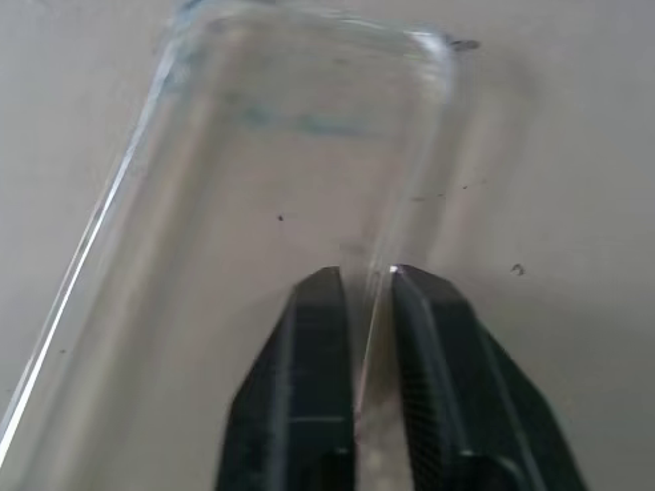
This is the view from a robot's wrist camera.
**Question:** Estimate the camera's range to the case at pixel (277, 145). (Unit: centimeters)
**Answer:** Roughly 11.2 cm.

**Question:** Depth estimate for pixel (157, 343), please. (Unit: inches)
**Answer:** It's roughly 4.0 in from the lens.

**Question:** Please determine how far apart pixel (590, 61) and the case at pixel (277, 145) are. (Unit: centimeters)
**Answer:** About 7.0 cm, straight-line.

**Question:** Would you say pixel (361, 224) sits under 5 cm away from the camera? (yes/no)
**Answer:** no

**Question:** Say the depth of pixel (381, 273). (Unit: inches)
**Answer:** I'd say 4.1 in.

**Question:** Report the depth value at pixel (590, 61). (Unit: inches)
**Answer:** It's 4.5 in away.

